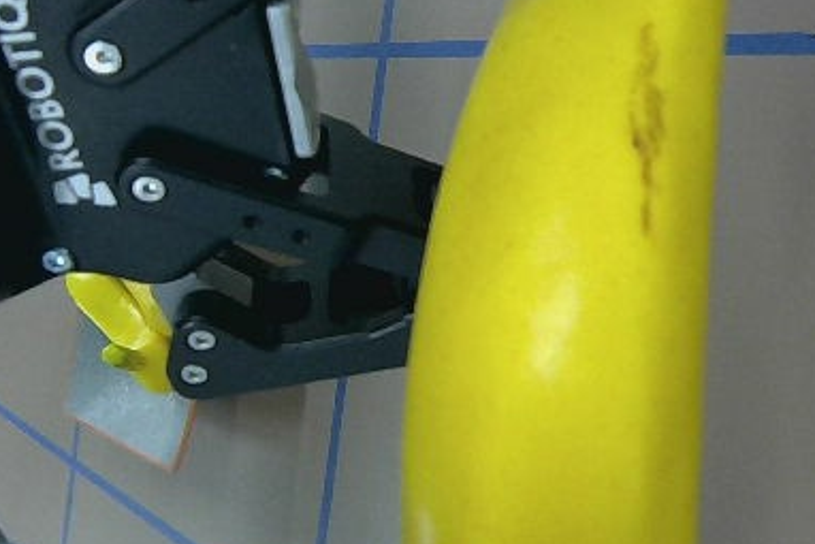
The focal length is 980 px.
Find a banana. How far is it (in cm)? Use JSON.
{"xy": [551, 434], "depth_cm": 12.0}
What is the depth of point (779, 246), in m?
0.446
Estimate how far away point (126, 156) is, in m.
0.187
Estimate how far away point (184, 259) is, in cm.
20.1
